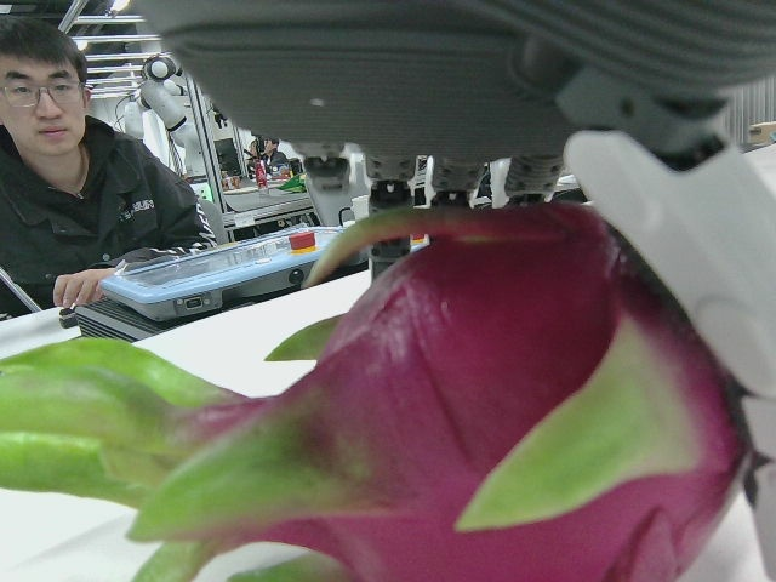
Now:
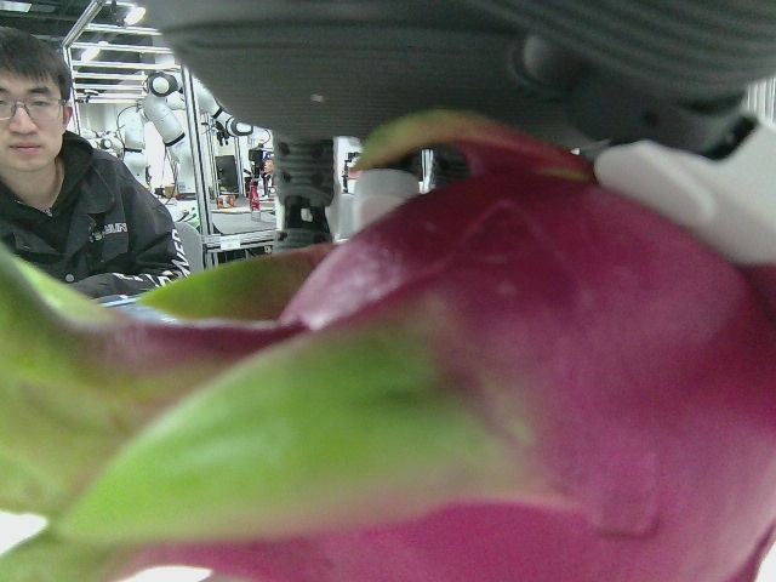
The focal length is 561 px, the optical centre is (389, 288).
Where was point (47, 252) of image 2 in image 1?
[82, 234]
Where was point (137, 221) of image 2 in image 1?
[163, 197]
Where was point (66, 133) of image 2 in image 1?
[86, 117]
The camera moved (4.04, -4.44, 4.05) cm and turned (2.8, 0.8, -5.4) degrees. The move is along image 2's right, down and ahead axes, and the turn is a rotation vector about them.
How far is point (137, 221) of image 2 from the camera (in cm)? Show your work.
Match in image 1: (163, 197)
Lens distortion: small
Corrected for the turn = (163, 197) rotated by (-2.8, -0.8, 5.4) degrees = (164, 203)
Shift in x = 164 − 137 = 27 px
Pixels from centre = 164 − 389 = -225 px
Depth = (focal length × move right − pixels from centre × move ahead) / shift = (561 × 4.04 − (-225) × 4.05) / 27 = (2266.44 − (-911.25)) / 27 = 3177.69 / 27 = 117.7 cm
